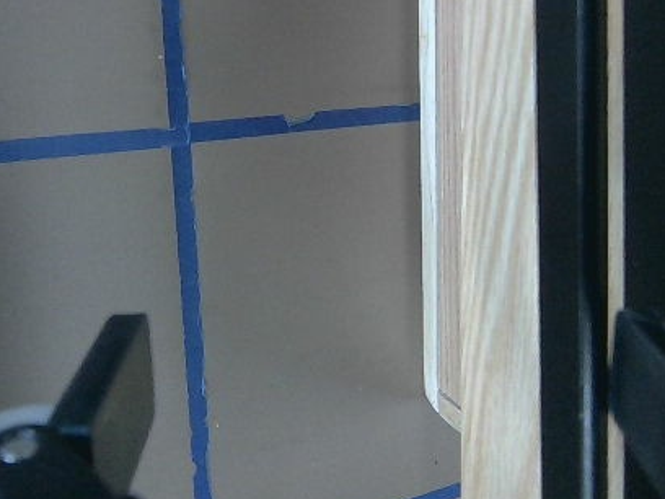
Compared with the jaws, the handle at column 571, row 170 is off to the right.
